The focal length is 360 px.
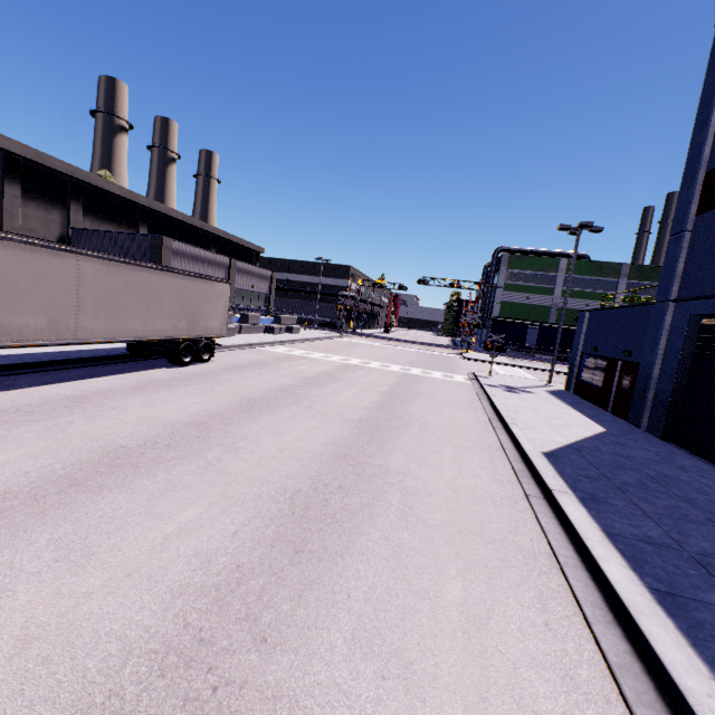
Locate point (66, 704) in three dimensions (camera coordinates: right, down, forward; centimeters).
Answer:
(-219, 261, 269)

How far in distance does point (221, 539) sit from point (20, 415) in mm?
6663

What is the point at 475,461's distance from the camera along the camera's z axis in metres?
8.77

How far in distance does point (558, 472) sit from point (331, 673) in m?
6.83

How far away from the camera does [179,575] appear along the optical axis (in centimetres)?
405

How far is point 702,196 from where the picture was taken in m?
12.6

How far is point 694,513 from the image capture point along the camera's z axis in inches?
270

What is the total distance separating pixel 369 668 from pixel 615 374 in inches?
711

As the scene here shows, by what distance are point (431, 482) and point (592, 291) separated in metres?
56.2

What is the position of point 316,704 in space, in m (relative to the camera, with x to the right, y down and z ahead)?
(-0.33, 2.83, 2.92)

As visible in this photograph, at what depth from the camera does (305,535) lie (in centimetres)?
506

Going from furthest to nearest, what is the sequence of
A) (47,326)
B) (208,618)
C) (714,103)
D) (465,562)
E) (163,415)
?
(714,103)
(47,326)
(163,415)
(465,562)
(208,618)

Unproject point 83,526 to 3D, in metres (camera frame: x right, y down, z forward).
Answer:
(-3.57, 2.20, 4.65)

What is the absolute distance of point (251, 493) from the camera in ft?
19.7

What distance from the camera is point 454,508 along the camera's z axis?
250 inches

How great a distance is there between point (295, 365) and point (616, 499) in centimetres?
1531

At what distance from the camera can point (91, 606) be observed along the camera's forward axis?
3531mm

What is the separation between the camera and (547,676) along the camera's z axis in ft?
11.2

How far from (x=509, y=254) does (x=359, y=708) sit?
5871 centimetres

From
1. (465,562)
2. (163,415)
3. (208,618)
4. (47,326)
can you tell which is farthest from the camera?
(47,326)

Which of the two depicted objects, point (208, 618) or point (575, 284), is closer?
point (208, 618)

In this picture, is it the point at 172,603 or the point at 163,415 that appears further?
the point at 163,415

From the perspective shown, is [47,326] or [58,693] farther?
[47,326]
